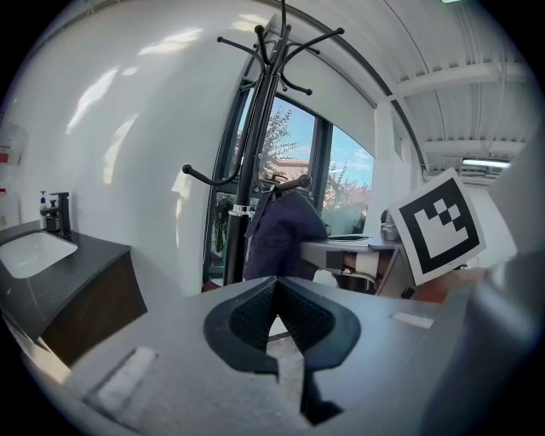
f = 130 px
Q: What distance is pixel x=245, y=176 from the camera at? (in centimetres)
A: 25 centimetres.
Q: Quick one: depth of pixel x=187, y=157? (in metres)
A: 0.40 metres.
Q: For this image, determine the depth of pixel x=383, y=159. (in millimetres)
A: 1128 millimetres.
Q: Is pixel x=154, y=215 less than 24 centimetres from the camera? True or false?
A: False.
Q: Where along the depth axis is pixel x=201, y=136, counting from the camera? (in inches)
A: 16 inches.
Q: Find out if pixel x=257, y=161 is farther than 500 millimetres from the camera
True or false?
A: False.
